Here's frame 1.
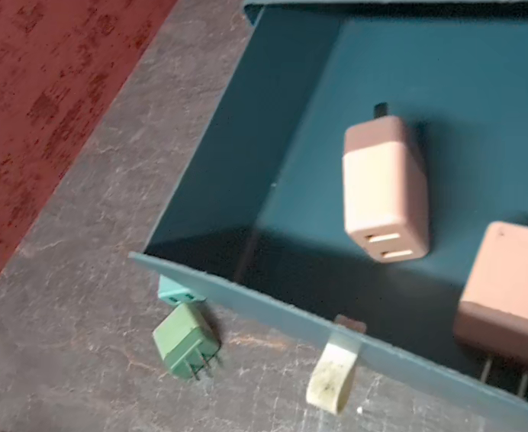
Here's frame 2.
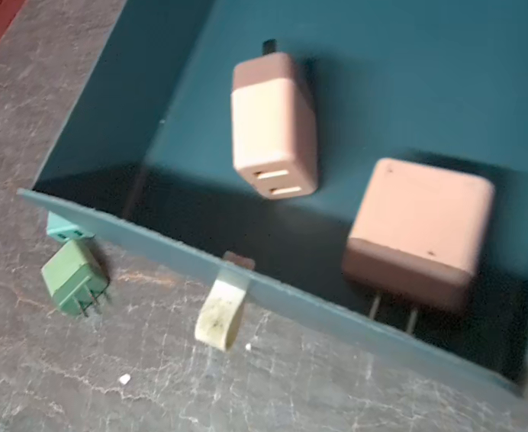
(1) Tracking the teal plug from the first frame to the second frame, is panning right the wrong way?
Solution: Yes.
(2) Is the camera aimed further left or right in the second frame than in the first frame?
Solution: Right.
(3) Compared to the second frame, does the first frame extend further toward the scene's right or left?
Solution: Left.
